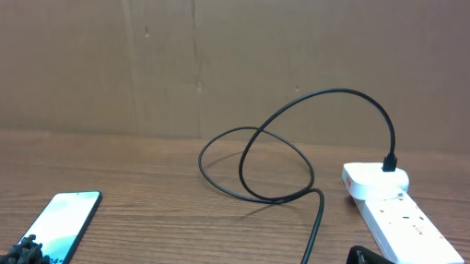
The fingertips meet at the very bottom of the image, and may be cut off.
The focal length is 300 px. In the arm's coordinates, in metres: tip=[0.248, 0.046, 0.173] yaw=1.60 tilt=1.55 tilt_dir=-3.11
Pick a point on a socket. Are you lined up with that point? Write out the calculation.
Socket: pixel (401, 227)
Where the gripper would land if lowered straight down: below the image
Offset right in the image ≈ 0.214 m
Offset up in the image ≈ 0.192 m
Image right, in the arm's axes = (cos(yaw), sin(yaw)) = (cos(1.60), sin(1.60)) = (-0.029, 1.000)
Image up, in the arm's axes = (-sin(yaw), cos(yaw)) = (-1.000, -0.029)
Move = offset right × image right + offset up × image up = 0.214 × (-0.029, 1.000) + 0.192 × (-1.000, -0.029) = (-0.198, 0.208) m
Target = tip + move = (0.248, 0.046) + (-0.198, 0.208) = (0.050, 0.254) m
Distance to move = √((-0.198)² + 0.208²) = 0.287 m
Lined up (within 0.02 m)? 0.287 ≥ 0.02, so no
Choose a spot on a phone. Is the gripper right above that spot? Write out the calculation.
Phone: pixel (60, 227)
Where the gripper would land if lowered straight down: below the image
Offset right in the image ≈ -0.195 m
Offset up in the image ≈ 0.235 m
Image right, in the arm's axes = (cos(yaw), sin(yaw)) = (cos(1.60), sin(1.60)) = (-0.029, 1.000)
Image up, in the arm's axes = (-sin(yaw), cos(yaw)) = (-1.000, -0.029)
Move = offset right × image right + offset up × image up = -0.195 × (-0.029, 1.000) + 0.235 × (-1.000, -0.029) = (-0.229, -0.202) m
Target = tip + move = (0.248, 0.046) + (-0.229, -0.202) = (0.019, -0.156) m
Distance to move = √((-0.229)² + (-0.202)²) = 0.305 m
Lined up (within 0.02 m)? 0.305 ≥ 0.02, so no
